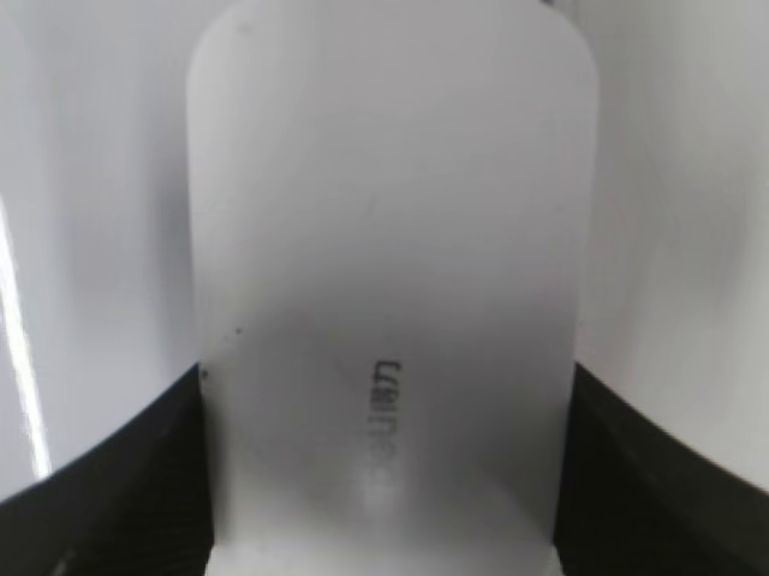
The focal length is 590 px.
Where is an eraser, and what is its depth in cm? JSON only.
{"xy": [392, 276], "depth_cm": 8.9}
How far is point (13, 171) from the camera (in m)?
0.128
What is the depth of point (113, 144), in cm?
12.7
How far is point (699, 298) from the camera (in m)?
0.138
